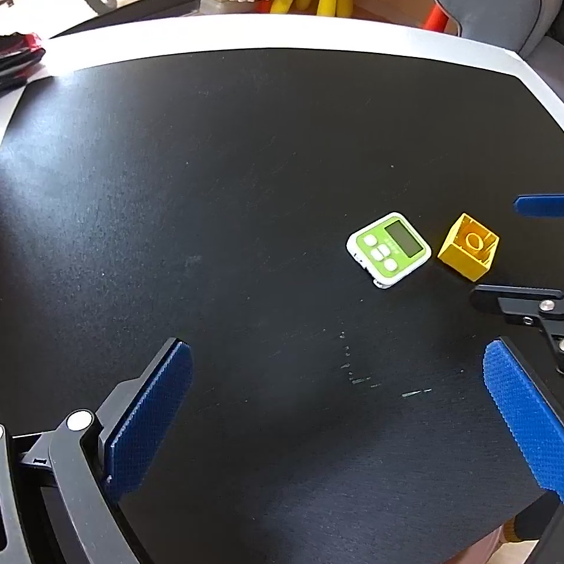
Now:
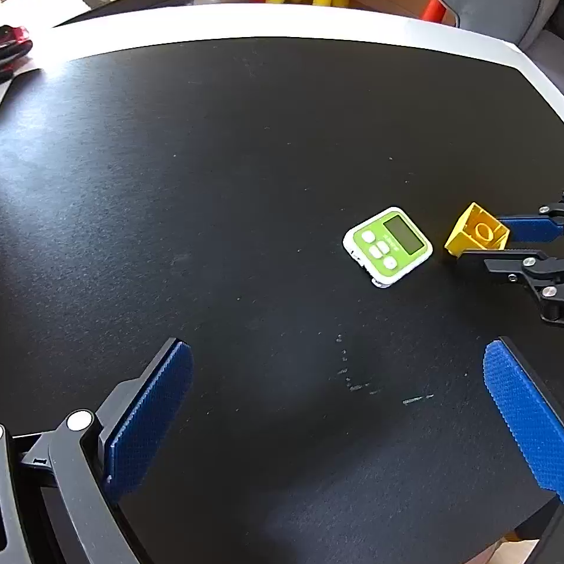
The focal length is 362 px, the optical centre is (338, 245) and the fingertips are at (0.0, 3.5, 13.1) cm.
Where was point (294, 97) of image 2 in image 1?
[300, 108]
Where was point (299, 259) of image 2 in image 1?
[304, 262]
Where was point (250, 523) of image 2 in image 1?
[251, 514]
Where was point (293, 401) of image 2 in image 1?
[297, 394]
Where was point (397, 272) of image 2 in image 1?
[397, 274]
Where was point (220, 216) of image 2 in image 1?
[229, 221]
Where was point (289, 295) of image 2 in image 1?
[295, 295]
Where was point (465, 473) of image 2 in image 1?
[460, 465]
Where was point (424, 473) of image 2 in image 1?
[419, 465]
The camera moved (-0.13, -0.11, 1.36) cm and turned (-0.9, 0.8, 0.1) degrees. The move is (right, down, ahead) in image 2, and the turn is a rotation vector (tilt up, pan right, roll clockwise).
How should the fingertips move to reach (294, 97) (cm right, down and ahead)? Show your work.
Match in image 1: (300, 108)
Lens distortion: small
Without the rotation = (300, 108) rotated by (0.9, -0.8, -0.1) degrees = (294, 101)
Shift in y = 101 - 97 = 4 px, too small to triangulate
Depth: about 27.2 cm
Right of the camera: about -3.5 cm
Down from the camera: about -11.8 cm
Offset = (right, down, depth) - fingertips = (-3.5, -11.8, 27.2) - (0.0, 3.5, 13.1) = (-3.5, -15.3, 14.1) cm
Is that point where the fingertips would close? no
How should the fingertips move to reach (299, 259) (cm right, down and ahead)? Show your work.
Match in image 1: (304, 262)
Lens distortion: small
Without the rotation = (304, 262) rotated by (0.9, -0.8, -0.1) degrees = (299, 256)
Shift in y = 256 - 259 = -3 px, too small to triangulate
Depth: about 20.0 cm
Right of the camera = (x - centre x) * depth / focal length = (299 - 338) * 20.0 / 362 = -2.2 cm
Down from the camera = (y - centre y) * depth / focal length = (259 - 245) * 20.0 / 362 = 0.8 cm
Offset = (right, down, depth) - fingertips = (-2.2, 0.8, 20.0) - (0.0, 3.5, 13.1) = (-2.2, -2.7, 6.9) cm
Is that point where the fingertips would close? no
